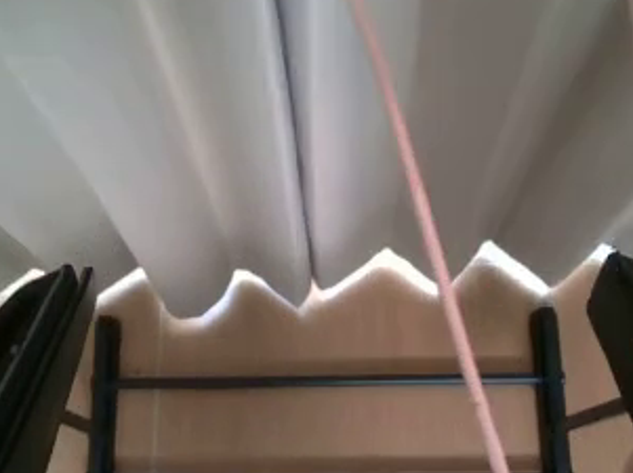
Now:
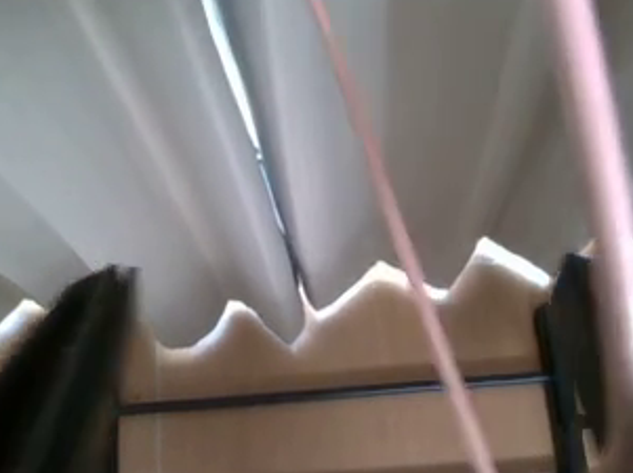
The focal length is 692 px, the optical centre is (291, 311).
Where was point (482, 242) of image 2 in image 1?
[486, 245]
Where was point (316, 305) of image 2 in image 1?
[321, 286]
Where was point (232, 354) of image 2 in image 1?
[236, 327]
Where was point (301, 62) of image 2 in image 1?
[339, 41]
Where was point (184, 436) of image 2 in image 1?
[180, 411]
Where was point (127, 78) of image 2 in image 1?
[167, 45]
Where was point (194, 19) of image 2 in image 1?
out of view
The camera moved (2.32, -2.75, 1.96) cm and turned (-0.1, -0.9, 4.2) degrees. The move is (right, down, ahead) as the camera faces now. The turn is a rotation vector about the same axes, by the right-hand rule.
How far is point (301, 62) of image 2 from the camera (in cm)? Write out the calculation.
In image 1: (339, 41)
Lens distortion: small
Without the rotation = (339, 41) rotated by (0.1, 0.9, -4.2) degrees = (330, 36)
Disparity in x = 330 - 301 = 29 px
Pixels from centre = 330 - 291 = 39 px
Depth = (focal length * move right - pixels from centre * move ahead) / disparity = (692 * 2.32 - 39 * 1.96) / 29 = (1605.44 - 76.44) / 29 = 1529 / 29 = 52.7 cm
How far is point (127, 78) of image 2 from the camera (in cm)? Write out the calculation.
In image 1: (167, 45)
Lens distortion: small
Without the rotation = (167, 45) rotated by (0.1, 0.9, -4.2) degrees = (159, 54)
Disparity in x = 159 - 127 = 32 px
Pixels from centre = 159 - 291 = -132 px
Depth = (focal length * move right - pixels from centre * move ahead) / disparity = (692 * 2.32 - (-132) * 1.96) / 32 = (1605.44 - (-258.72)) / 32 = 1864.16 / 32 = 58.3 cm
